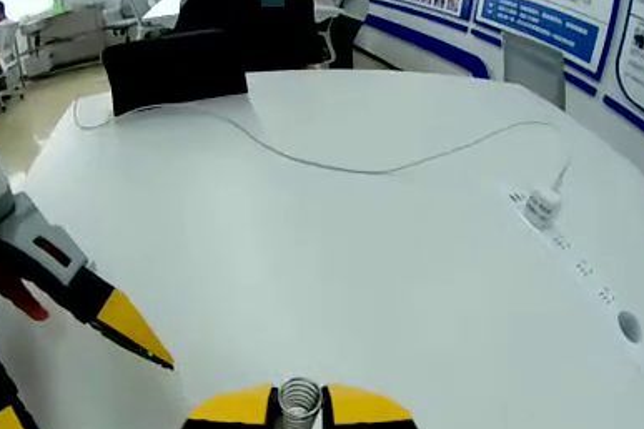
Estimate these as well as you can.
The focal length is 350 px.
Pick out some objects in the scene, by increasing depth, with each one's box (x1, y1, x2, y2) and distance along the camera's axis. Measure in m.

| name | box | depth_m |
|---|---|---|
| white power adapter | [524, 165, 567, 229] | 0.312 |
| black laptop | [102, 30, 248, 116] | 0.486 |
| gray mesh chair | [503, 32, 566, 110] | 1.102 |

